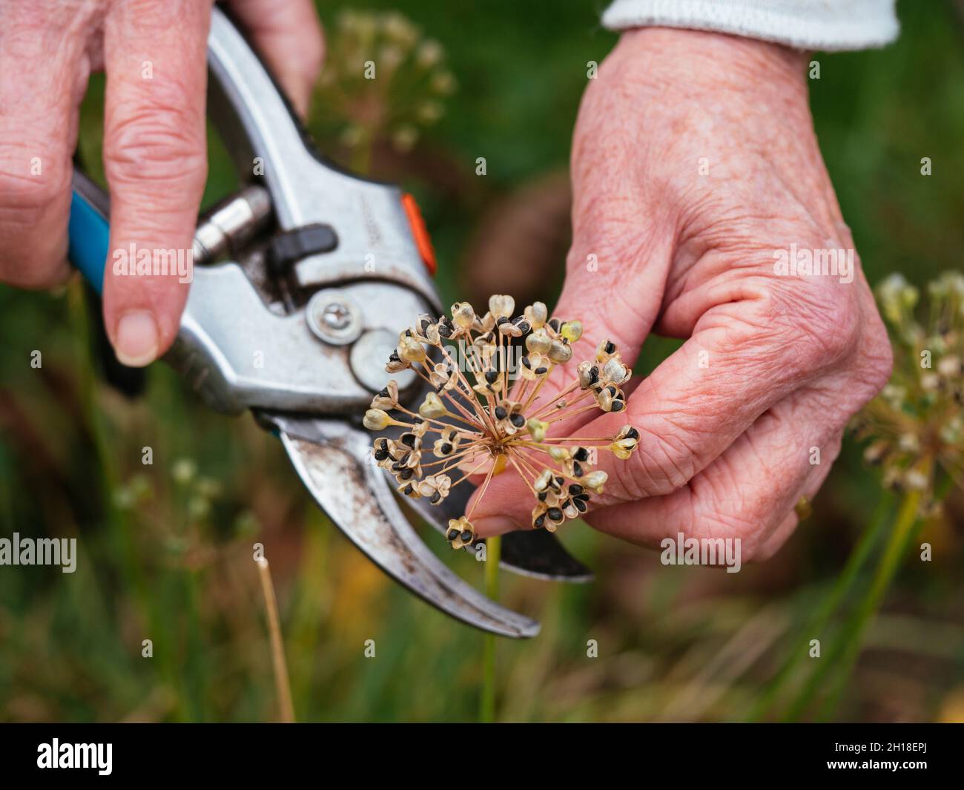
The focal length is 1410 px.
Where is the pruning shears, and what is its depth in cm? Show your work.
Pixel: (315, 326)
Endpoints: (214, 12), (503, 635)
Size in the image = √((503 - 214)² + (635 - 12)²) = 687 px
Actual size ≈ 14.3 cm
Depth = focal length · actual size / size in the image = 1410 · 14.3 / 687 = 29.3 cm
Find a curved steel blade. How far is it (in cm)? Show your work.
Pixel: (381, 519)
Endpoints: (263, 413), (502, 635)
Size in the image = √((502 - 263)² + (635 - 413)²) = 326 px
Actual size ≈ 6.5 cm
Depth = focal length · actual size / size in the image = 1410 · 6.5 / 326 = 28.1 cm
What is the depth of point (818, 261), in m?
0.272
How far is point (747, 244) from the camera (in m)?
0.270
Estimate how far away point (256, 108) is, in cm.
31.0
